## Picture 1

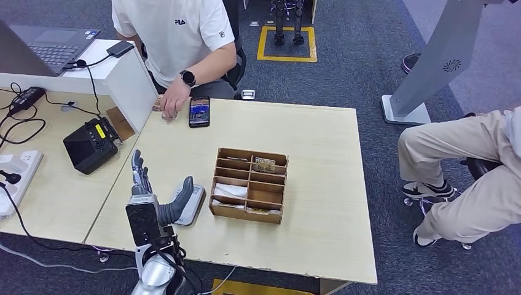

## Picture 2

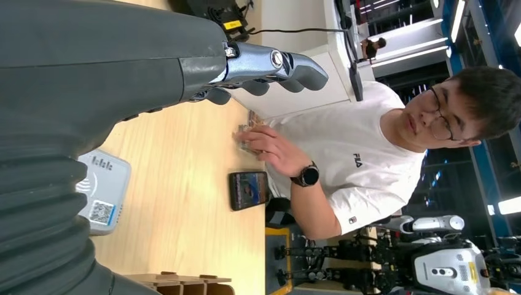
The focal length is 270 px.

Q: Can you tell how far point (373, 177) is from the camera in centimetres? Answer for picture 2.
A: 73.4 cm
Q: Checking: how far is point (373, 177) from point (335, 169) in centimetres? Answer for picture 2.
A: 10.5 cm
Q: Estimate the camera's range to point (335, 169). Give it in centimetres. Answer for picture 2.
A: 78.0 cm
